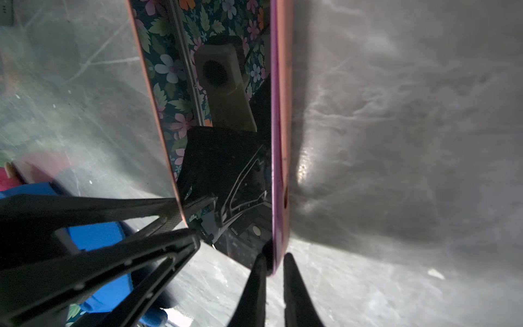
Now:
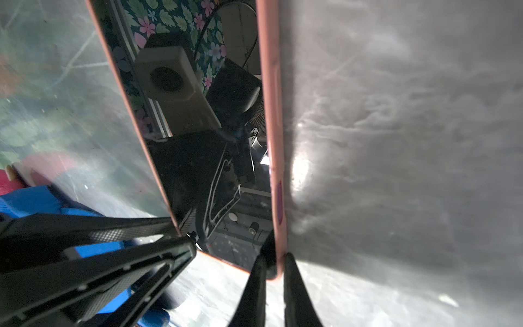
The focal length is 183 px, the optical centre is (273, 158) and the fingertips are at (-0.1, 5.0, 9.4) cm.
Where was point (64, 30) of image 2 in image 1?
[86, 29]
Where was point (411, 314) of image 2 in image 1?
[404, 291]
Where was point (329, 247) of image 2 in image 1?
[330, 229]
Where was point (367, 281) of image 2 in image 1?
[364, 261]
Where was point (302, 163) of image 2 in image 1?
[306, 150]
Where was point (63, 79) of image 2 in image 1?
[80, 75]
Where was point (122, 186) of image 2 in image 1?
[129, 179]
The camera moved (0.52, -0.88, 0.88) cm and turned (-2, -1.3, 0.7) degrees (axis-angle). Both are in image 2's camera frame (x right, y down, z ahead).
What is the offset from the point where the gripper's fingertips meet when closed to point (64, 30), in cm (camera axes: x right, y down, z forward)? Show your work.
Match in image 1: (86, 29)
Lens distortion: small
With the camera's turn undone = (86, 29) rotated by (2, 1.3, -0.7) degrees = (88, 25)
Shift in x = 88 - 64 = 24 px
Pixels from centre = 88 - 273 = -185 px
Depth = (focal length × move right - pixels from centre × move ahead) / shift = (183 × 0.52 - (-185) × 0.88) / 24 = (95.16 - (-162.8)) / 24 = 257.96 / 24 = 10.7 cm
Right of the camera ≈ -12.3 cm
Down from the camera ≈ -7.0 cm
Offset = (right, down, depth) - fingertips = (-12.3, -7.0, 10.7) - (-0.1, 5.0, 9.4) = (-12.2, -12.0, 1.3) cm
Between the fingers? no
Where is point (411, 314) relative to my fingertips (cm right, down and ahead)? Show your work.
Match in image 1: (404, 291)
Lens distortion: small
With the camera's turn undone = (404, 291) rotated by (2, 1.3, -0.7) degrees = (409, 282)
Shift in y = 282 - 314 = -32 px
Pixels from centre = 282 - 158 = 124 px
Depth = (focal length × move down - pixels from centre × move ahead) / shift = (183 × (-0.88) - 124 × 0.88) / (-32) = (-161.04 - 109.12) / (-32) = -270.16 / (-32) = 8.4 cm
Right of the camera ≈ 6.4 cm
Down from the camera ≈ 6.8 cm
Offset = (right, down, depth) - fingertips = (6.4, 6.8, 8.4) - (-0.1, 5.0, 9.4) = (6.5, 1.8, -1.0) cm
Between the fingers? no
